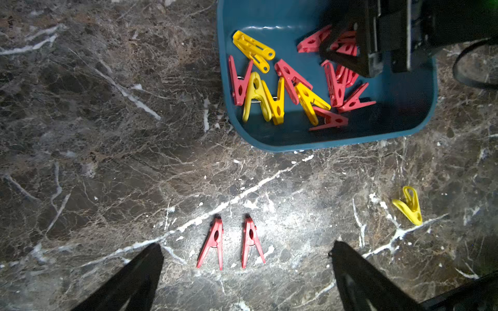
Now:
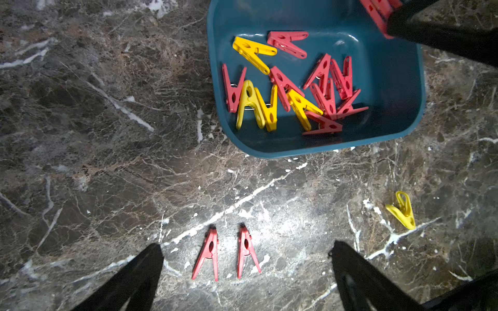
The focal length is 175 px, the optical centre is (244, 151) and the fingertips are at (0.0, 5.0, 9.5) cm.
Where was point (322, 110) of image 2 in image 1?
[329, 104]
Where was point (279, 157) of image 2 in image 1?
[286, 150]
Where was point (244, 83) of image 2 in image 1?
[251, 75]
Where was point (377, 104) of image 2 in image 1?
[385, 99]
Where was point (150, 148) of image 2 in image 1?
[156, 136]
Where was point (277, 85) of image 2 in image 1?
[285, 78]
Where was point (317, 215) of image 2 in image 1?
[322, 208]
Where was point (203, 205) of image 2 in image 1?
[209, 194]
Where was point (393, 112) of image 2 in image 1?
[403, 107]
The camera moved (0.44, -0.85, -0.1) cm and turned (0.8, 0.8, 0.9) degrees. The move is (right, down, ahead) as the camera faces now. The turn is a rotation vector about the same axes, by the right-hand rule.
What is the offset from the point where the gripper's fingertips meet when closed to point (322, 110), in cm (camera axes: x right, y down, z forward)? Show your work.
Same point in image 1: (329, 104)
Lens distortion: small
With the camera's turn undone = (329, 104) rotated by (-0.8, -0.8, -0.9) degrees = (325, 106)
Parallax in y = 106 − 110 = -4 px, too small to triangulate
Estimated depth ≈ 24.3 cm
Right of the camera ≈ 10.8 cm
Down from the camera ≈ -5.3 cm
From the fingertips = (right, down, depth) − fingertips = (10.8, -5.3, 24.3) − (0.0, 5.0, 9.5) = (10.8, -10.3, 14.8) cm
Between the fingers? no
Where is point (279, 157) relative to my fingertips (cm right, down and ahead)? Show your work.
Same point in image 1: (286, 150)
Lens distortion: small, but non-square pixels can throw off triangulation
Estimated depth ≈ 16.7 cm
Right of the camera = (x − centre x) × depth ÷ focal length = (279 − 244) × 16.7 ÷ 175 = 3.3 cm
Down from the camera = (y − centre y) × depth ÷ focal length = (157 − 151) × 16.7 ÷ 175 = 0.6 cm
From the fingertips = (right, down, depth) − fingertips = (3.3, 0.6, 16.7) − (0.0, 5.0, 9.5) = (3.3, -4.4, 7.2) cm
Between the fingers? no
